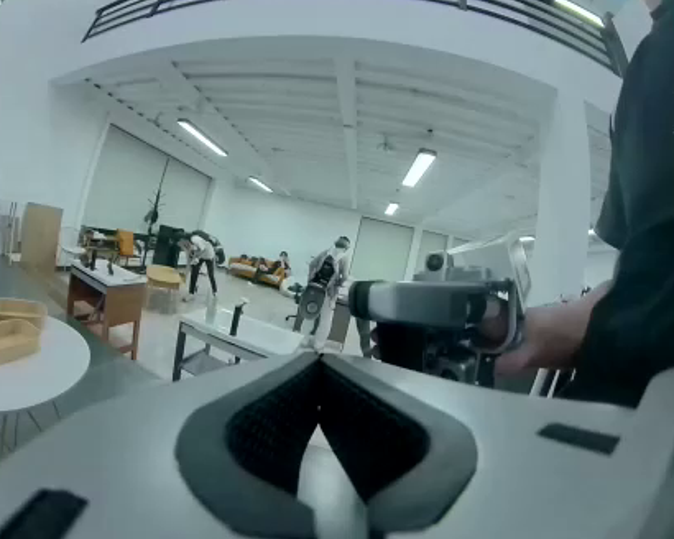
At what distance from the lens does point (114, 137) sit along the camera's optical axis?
2.749 metres

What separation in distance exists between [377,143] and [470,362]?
304.7 centimetres

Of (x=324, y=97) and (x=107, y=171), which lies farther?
(x=107, y=171)

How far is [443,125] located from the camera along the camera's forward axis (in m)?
2.079

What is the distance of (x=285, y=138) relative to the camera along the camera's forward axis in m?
3.140

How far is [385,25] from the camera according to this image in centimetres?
104.2

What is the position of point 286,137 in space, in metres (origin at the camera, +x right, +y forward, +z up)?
(-0.683, 3.096, 1.834)

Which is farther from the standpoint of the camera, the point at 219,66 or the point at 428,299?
the point at 219,66

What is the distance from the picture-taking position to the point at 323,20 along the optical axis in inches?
43.14

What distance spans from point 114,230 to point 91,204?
65.3 centimetres

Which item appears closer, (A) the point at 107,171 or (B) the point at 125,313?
(B) the point at 125,313

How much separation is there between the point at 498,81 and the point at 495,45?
221 mm

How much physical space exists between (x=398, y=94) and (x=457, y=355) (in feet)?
7.398

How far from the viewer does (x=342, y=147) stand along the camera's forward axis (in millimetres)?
3065

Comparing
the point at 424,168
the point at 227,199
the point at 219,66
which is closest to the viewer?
the point at 219,66

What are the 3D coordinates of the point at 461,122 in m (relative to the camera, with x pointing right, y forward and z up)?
(1.176, 1.945, 1.321)

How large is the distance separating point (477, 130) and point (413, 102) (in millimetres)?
699

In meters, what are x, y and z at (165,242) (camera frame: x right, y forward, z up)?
(-3.483, 4.365, 0.480)

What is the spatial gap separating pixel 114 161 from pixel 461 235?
22.134 feet

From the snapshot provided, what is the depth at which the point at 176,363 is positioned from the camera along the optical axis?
131.0 cm

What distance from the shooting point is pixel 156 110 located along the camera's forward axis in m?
2.757

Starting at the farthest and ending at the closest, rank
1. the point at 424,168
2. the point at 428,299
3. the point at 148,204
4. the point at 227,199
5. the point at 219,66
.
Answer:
the point at 227,199, the point at 148,204, the point at 424,168, the point at 219,66, the point at 428,299

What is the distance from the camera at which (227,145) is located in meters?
3.621
